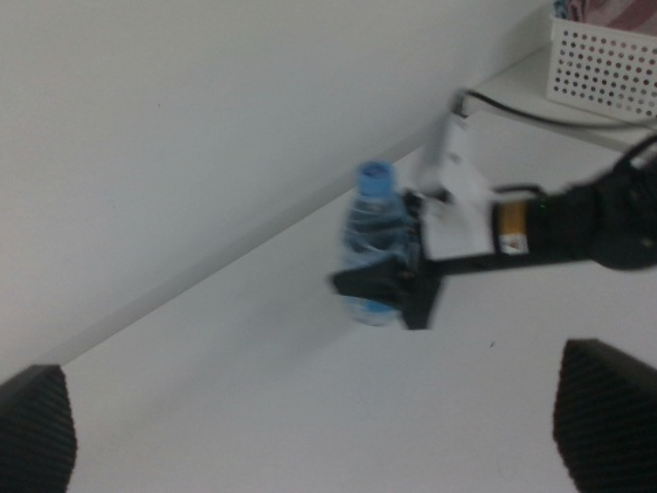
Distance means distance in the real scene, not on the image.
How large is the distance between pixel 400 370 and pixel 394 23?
0.455 m

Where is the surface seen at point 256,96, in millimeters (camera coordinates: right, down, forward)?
(-81, -170, 699)

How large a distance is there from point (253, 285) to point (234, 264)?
4.5 cm

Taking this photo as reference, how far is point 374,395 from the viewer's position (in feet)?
1.901

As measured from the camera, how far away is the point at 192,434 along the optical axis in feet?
1.806

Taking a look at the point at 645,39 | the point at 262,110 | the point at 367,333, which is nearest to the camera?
the point at 367,333

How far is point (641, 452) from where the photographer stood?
3.78 inches

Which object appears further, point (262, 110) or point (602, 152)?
point (602, 152)

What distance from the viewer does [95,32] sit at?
53.8 cm

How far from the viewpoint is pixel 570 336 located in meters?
0.626

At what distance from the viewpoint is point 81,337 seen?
2.230 ft

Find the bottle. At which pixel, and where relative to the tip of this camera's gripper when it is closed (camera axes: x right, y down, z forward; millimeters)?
[372,238], offset (39, -35, 381)

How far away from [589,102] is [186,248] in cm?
64.0

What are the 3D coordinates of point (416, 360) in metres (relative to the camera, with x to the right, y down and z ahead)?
(0.086, 0.112, 0.610)

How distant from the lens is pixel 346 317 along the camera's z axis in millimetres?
656

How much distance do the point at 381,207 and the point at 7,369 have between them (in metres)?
0.432

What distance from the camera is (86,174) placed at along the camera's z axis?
0.594 metres

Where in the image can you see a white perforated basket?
(630, 66)

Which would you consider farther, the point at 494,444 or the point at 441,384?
the point at 441,384
